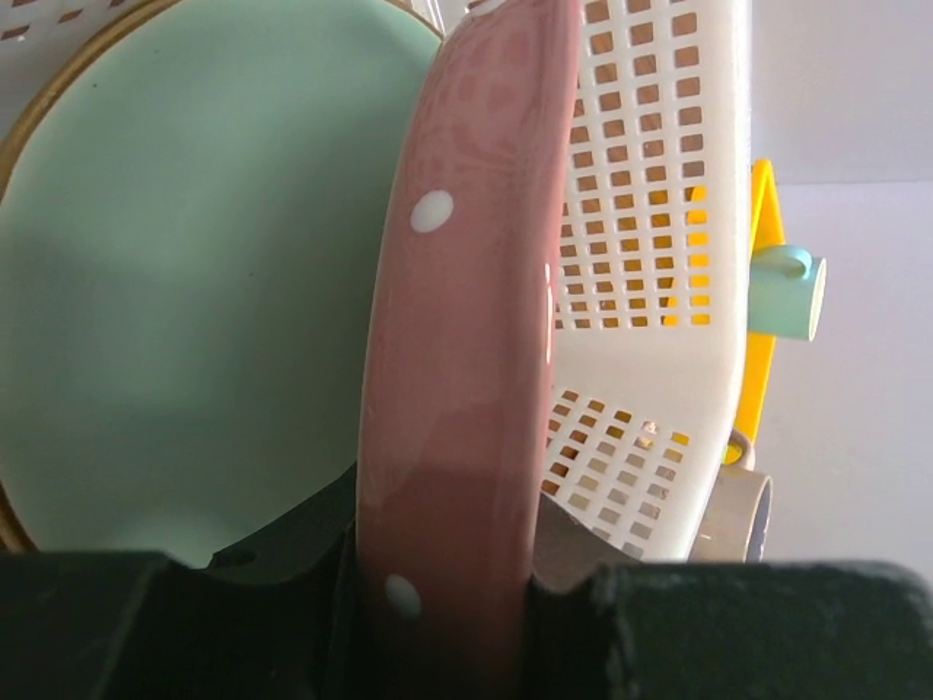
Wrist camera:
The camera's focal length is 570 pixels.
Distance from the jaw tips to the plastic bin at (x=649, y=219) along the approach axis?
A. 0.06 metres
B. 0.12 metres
B.
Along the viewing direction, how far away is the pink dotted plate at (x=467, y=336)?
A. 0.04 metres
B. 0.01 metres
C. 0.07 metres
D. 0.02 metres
C.
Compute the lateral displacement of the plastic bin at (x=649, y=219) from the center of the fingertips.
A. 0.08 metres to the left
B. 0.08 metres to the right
B.
